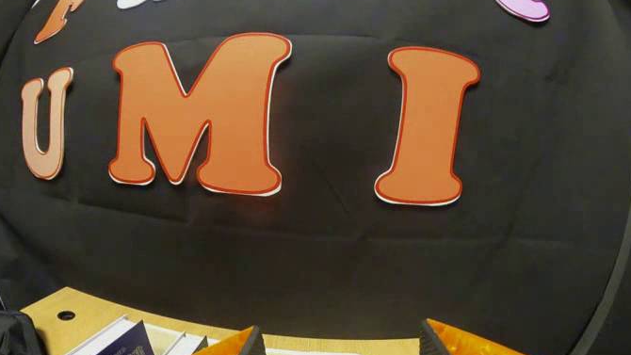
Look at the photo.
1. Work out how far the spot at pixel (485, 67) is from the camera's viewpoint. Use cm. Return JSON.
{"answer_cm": 43.5}
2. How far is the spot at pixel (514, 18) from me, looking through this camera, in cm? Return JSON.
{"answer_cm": 42.0}
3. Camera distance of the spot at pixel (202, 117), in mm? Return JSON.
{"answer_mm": 467}
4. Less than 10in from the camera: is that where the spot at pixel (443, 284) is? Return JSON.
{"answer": false}
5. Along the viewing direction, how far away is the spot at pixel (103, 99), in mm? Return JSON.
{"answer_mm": 477}
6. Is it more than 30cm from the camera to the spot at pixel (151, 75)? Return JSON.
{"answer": true}
